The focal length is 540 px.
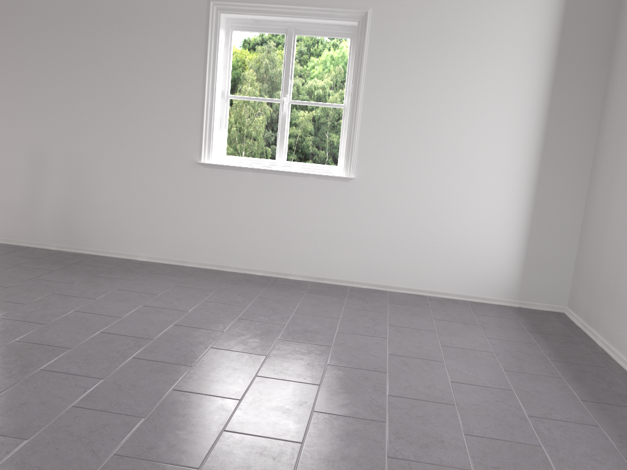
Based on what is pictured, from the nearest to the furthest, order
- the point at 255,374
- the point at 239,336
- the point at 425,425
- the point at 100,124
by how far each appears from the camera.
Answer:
1. the point at 425,425
2. the point at 255,374
3. the point at 239,336
4. the point at 100,124

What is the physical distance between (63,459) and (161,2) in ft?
11.5

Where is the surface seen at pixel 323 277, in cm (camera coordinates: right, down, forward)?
(8, 34, 433)

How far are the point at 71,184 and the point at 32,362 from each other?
7.90 ft

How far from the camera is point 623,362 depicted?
10.1 feet

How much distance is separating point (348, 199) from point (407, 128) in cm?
69

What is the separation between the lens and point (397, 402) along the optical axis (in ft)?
7.79

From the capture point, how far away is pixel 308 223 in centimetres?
428

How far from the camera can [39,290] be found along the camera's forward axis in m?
3.48

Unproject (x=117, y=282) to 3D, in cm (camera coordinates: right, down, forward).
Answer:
(-137, 33, 382)

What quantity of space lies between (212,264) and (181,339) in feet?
5.24

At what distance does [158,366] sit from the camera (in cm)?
252

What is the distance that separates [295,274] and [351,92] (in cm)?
148

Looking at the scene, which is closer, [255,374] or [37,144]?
[255,374]

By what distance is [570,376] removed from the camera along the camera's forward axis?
286 cm

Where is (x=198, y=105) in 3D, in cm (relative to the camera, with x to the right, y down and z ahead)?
(-90, -102, 426)

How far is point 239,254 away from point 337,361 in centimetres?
185

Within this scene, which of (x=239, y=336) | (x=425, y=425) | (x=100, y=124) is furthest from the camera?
(x=100, y=124)

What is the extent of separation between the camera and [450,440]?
2.10m

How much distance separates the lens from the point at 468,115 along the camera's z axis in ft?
13.1

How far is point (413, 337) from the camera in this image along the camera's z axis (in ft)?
10.6

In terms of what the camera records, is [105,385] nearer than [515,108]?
Yes

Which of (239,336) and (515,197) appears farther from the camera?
(515,197)
